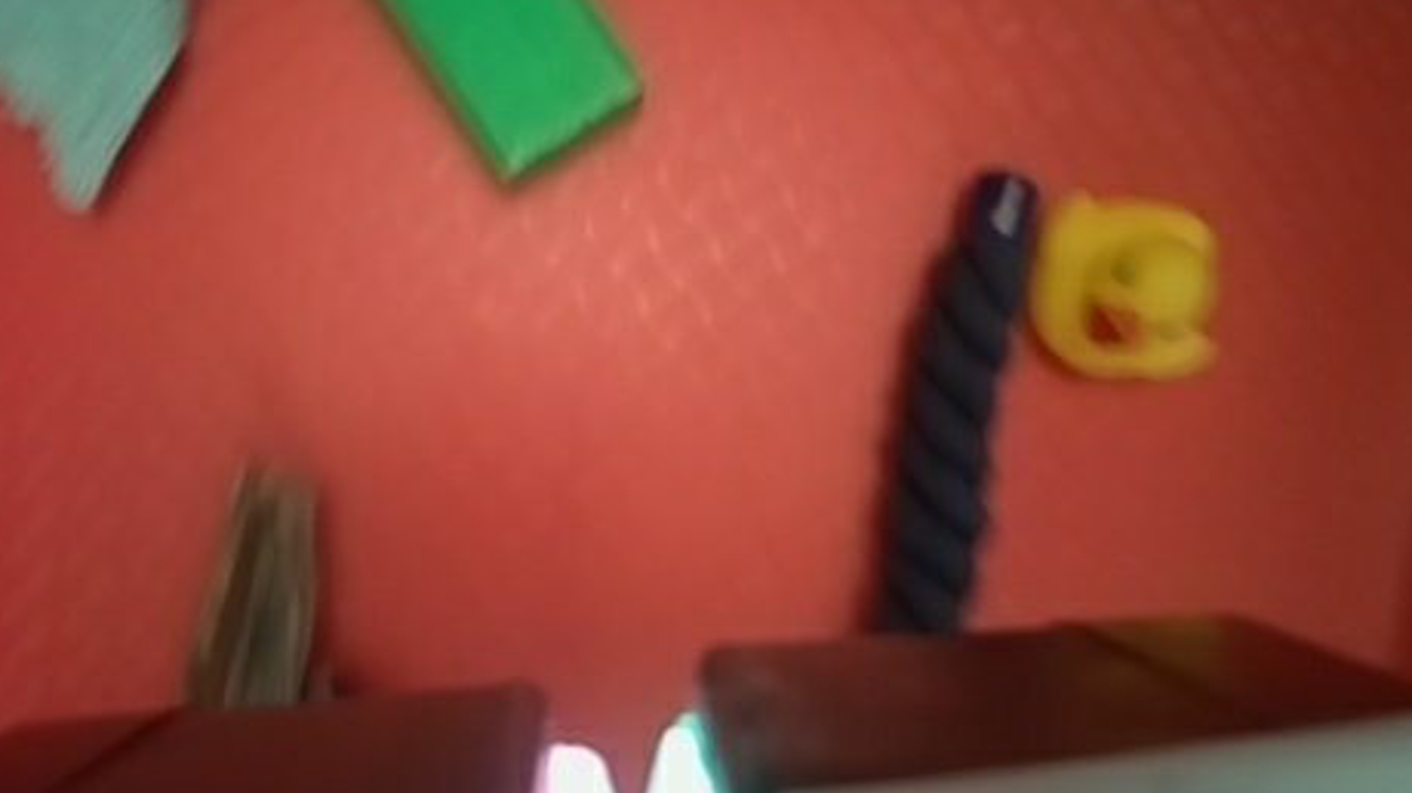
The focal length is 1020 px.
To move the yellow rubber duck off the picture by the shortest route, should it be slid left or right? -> Right
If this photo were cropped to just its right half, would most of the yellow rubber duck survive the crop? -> Yes
